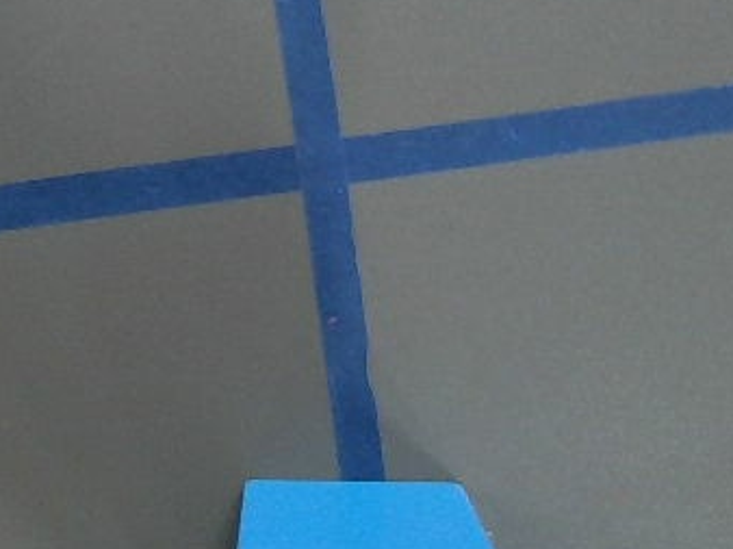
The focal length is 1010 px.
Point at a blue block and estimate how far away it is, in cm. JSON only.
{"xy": [315, 539], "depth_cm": 19.0}
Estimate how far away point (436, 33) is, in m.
0.21
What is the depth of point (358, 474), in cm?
22.0
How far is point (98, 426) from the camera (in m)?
0.22
